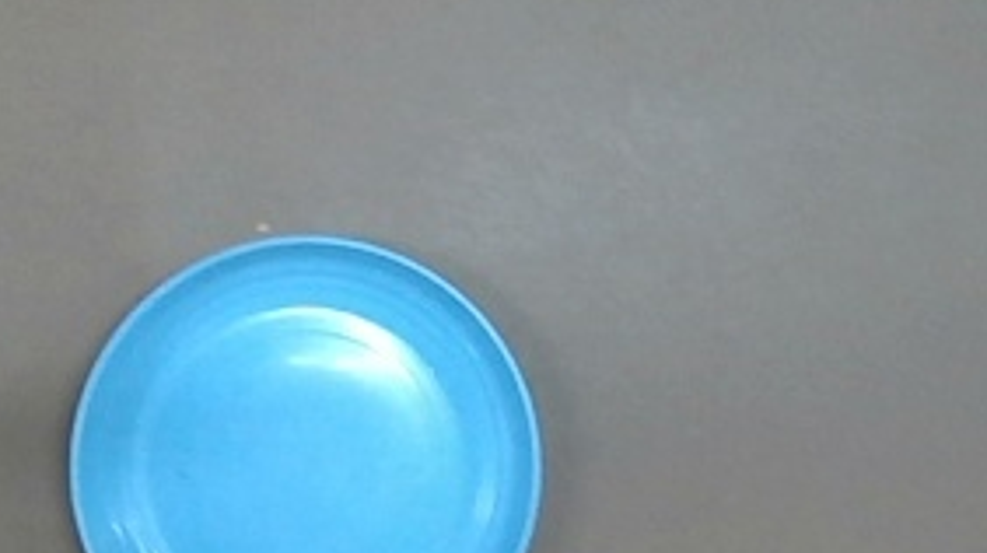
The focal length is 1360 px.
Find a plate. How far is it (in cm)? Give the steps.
Location: (302, 425)
Endpoints: (71, 470), (540, 470)
Size in pixels = 540 - 71 = 469 px
Real size ~ 19.8 cm
Distance = focal length * real size / size in pixels = 1360 * 19.8 / 469 = 57.4 cm
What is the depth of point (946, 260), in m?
0.601
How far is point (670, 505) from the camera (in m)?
0.604
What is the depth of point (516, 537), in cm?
58.2
